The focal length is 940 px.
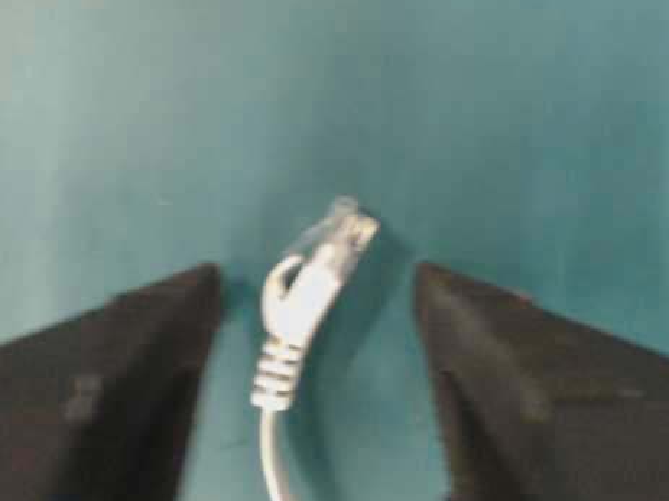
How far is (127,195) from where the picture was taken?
0.16 meters

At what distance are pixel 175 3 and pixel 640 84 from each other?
0.260ft

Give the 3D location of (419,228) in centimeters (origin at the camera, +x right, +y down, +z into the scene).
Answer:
(1.4, -0.4, 15.8)

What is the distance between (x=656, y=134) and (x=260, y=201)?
6.5cm

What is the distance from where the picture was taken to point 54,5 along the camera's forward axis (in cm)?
16.7

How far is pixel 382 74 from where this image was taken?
157 mm

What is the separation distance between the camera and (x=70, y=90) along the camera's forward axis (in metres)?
0.17

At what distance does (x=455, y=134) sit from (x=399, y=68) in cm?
1.5

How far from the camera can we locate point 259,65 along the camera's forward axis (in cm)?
16.0

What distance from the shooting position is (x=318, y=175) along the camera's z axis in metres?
0.16

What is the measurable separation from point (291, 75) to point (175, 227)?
3.3 cm

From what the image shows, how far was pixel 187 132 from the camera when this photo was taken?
162 millimetres

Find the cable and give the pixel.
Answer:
(305,283)

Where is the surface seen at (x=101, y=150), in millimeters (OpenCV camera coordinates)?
(-41, -18, 165)

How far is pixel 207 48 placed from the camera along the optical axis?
0.16 metres
